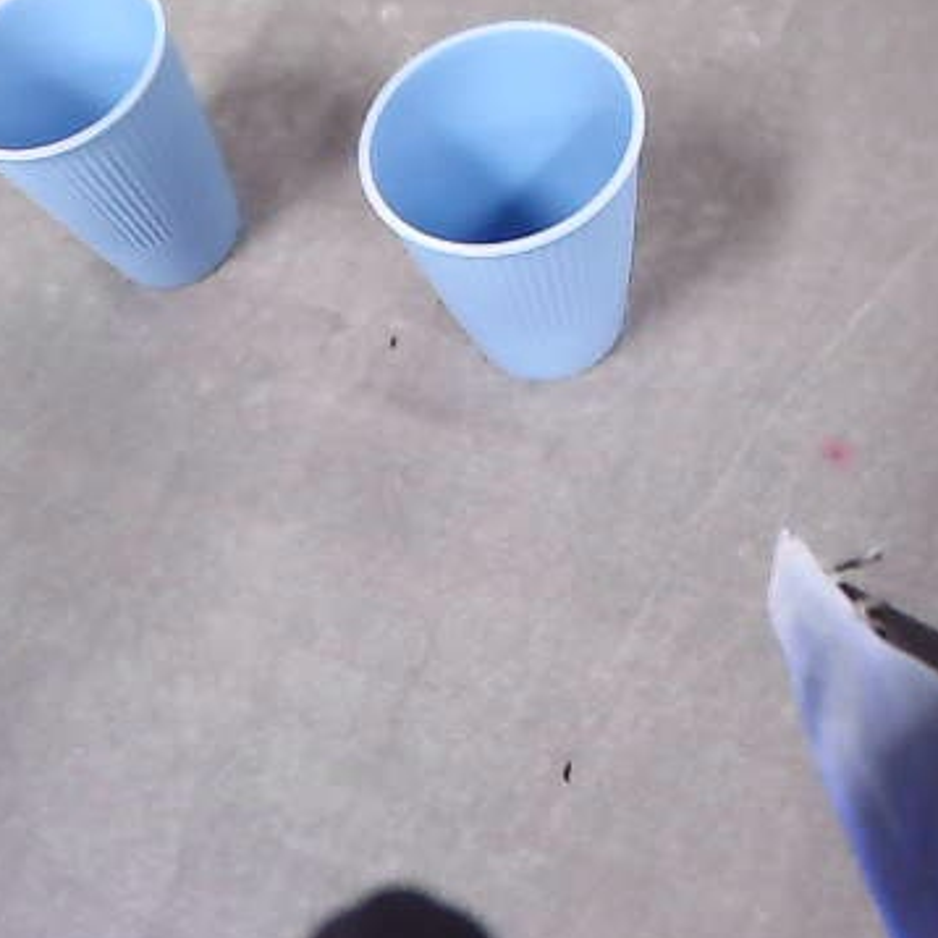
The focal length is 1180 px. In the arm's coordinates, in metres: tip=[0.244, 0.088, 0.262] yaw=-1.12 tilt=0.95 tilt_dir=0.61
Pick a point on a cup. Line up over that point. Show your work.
Cup: at (66, 90)
Where the gripper would land: (560, 905)
Offset right in the image ≈ -0.160 m
Offset up in the image ≈ 0.280 m
Image right, in the arm's axes = (cos(yaw), sin(yaw)) = (cos(-1.12), sin(-1.12)) = (0.436, -0.900)
Image up, in the arm's axes = (-sin(yaw), cos(yaw)) = (0.900, 0.436)
Move = offset right * image right + offset up * image up = -0.160 * (0.436, -0.900) + 0.280 * (0.900, 0.436) = (0.182, 0.266) m
Target = tip + move = (0.244, 0.088) + (0.182, 0.266) = (0.426, 0.354) m
Length of the move = sqrt(0.182^2 + 0.266^2) = 0.322 m
Already lined up (within 0.02 m)? 0.322 >= 0.02, so no
